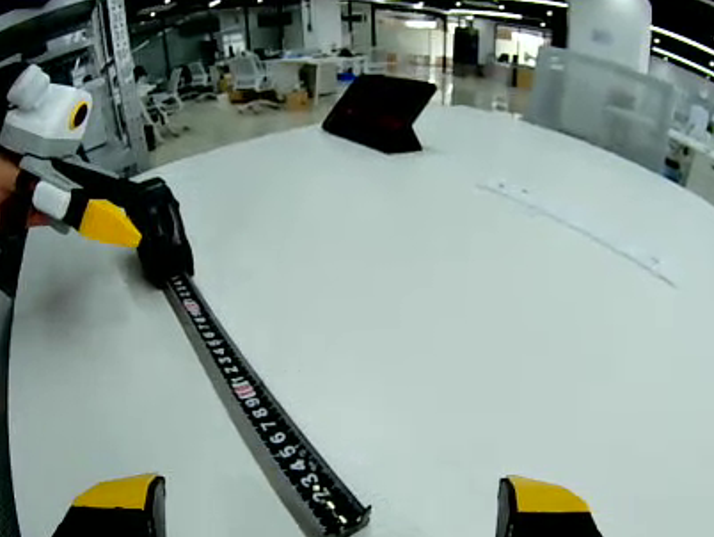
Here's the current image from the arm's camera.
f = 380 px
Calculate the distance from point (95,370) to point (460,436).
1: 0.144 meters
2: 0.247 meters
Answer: 2: 0.247 meters
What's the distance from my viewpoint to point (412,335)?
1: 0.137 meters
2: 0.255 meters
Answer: 2: 0.255 meters
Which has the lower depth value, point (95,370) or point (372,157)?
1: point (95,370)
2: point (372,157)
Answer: 1: point (95,370)
